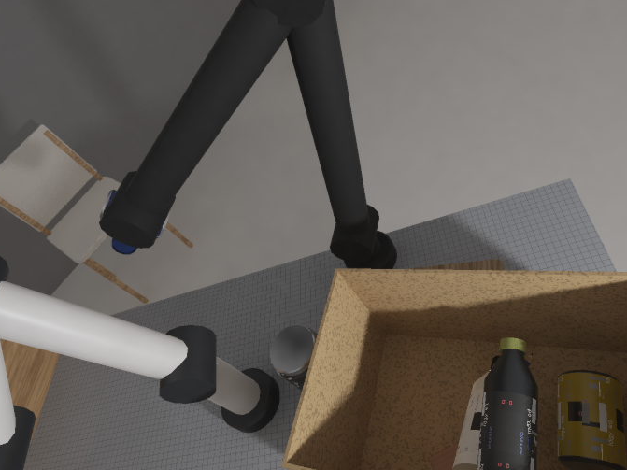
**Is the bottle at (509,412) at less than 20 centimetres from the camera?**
no

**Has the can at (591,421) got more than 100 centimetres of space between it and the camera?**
no

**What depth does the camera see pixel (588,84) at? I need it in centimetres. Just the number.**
214.5

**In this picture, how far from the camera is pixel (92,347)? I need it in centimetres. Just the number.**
60.9

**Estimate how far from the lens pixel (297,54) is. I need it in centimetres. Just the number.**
53.0

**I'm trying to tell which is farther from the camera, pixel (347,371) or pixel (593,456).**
pixel (347,371)

